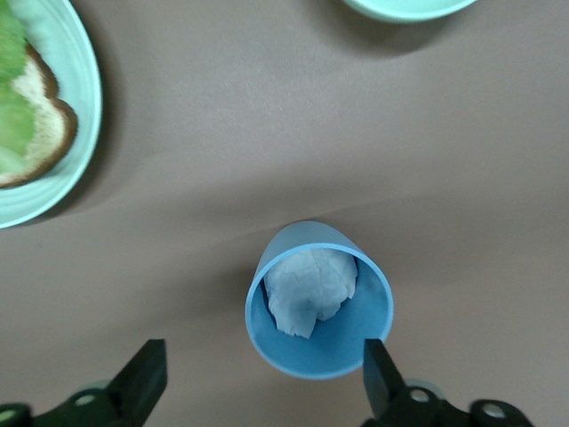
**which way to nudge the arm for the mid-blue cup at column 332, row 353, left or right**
right

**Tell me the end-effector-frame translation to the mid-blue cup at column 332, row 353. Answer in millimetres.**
37 right, 22 down, 38 forward

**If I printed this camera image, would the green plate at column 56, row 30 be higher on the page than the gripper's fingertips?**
Yes

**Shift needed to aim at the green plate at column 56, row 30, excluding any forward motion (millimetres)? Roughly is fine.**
146 left, 182 up

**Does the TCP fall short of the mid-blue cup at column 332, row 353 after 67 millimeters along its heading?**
No

